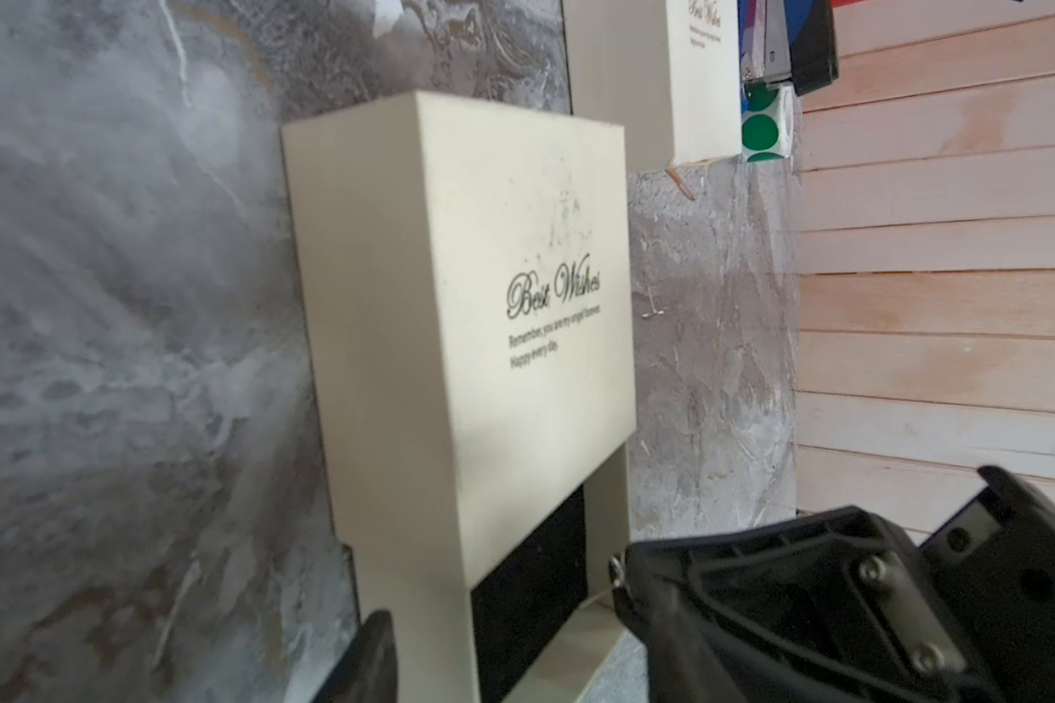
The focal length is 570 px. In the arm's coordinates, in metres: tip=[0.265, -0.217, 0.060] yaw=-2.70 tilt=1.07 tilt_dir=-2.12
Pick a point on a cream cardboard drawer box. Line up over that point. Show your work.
Cream cardboard drawer box: pixel (462, 203)
Where the gripper would land: (455, 602)
Error right in the picture: about -0.009 m
Error up in the picture: about 0.066 m
Picture right, in the arm's axes = (cos(yaw), sin(yaw)) = (cos(-2.70), sin(-2.70)) = (-0.904, -0.427)
Picture up, in the arm's axes = (-sin(yaw), cos(yaw)) = (0.427, -0.904)
Move = error right * picture right + error up * picture up = -0.009 * (-0.904, -0.427) + 0.066 * (0.427, -0.904) = (0.036, -0.056) m
Target = tip + move = (0.265, -0.217) + (0.036, -0.056) = (0.301, -0.273) m
Length of the move = sqrt(0.036^2 + (-0.056)^2) = 0.067 m
Already lined up (within 0.02 m)? 0.067 >= 0.02, so no
